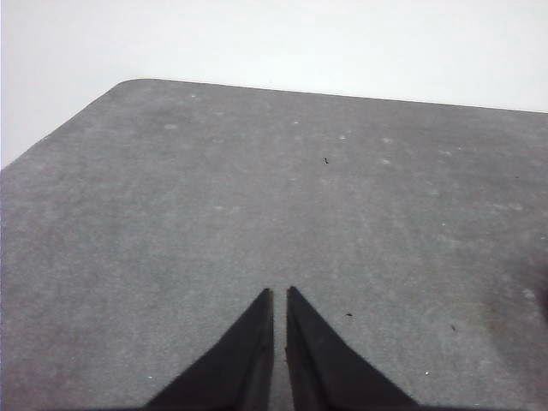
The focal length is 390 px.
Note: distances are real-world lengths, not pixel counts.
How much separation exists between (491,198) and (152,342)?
37.6 centimetres

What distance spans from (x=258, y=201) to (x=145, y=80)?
1.433ft

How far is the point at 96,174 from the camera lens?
40.7 centimetres

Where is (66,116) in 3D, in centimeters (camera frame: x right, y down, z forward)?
(-40.0, -16.8, 73.1)

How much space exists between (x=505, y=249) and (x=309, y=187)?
0.194 meters

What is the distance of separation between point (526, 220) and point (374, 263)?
7.52 inches

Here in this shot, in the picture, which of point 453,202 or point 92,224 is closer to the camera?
point 92,224

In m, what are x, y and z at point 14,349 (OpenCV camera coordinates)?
(-0.157, 0.085, 0.230)

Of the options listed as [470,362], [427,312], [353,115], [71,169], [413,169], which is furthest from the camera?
[353,115]

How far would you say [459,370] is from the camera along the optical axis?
24.3 cm

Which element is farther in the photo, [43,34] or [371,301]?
[43,34]

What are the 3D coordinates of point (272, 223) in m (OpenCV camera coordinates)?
(-0.007, 0.017, 0.358)

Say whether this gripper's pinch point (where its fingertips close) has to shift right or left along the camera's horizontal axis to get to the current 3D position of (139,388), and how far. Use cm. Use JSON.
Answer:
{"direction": "left", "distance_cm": 7.9}

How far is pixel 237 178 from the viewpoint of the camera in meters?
0.424

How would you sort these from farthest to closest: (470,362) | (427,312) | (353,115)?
(353,115)
(427,312)
(470,362)

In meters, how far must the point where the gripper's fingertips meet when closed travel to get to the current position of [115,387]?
0.149

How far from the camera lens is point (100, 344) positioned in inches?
9.38

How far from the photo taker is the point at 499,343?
263 millimetres

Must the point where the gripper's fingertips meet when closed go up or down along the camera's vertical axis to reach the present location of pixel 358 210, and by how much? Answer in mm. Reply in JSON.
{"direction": "up", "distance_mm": 25}

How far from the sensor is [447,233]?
36.7cm

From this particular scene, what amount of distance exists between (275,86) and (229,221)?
41.7cm

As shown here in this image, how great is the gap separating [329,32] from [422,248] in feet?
1.490

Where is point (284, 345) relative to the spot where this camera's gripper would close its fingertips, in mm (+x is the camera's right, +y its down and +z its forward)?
(2, 59, 125)

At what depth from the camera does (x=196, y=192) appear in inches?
15.47

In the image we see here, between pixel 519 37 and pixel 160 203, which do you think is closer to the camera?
pixel 160 203

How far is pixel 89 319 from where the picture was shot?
0.253 metres

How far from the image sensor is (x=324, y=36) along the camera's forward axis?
658mm
